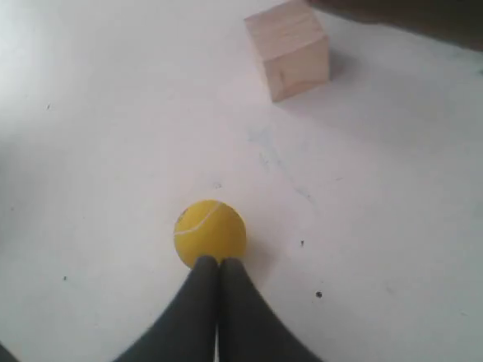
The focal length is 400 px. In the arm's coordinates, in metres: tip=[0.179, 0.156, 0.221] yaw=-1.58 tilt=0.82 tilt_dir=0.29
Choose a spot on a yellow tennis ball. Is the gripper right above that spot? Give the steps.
Yellow tennis ball: pixel (209, 228)
Spot straight below the gripper: (294, 333)
Gap right in the picture ≈ -0.052 m
Gap up in the picture ≈ 0.070 m
Picture right, in the arm's axes = (cos(yaw), sin(yaw)) = (cos(-1.58), sin(-1.58)) = (-0.009, -1.000)
Picture up, in the arm's axes = (-sin(yaw), cos(yaw)) = (1.000, -0.009)
Move = gap right · picture right + gap up · picture up = -0.052 · (-0.009, -1.000) + 0.070 · (1.000, -0.009) = (0.070, 0.051) m
Target = tip + move = (0.179, 0.156) + (0.070, 0.051) = (0.249, 0.207) m
Distance to move = √(0.070² + 0.051²) = 0.087 m
Lined up (within 0.02 m)? 0.087 ≥ 0.02, so no
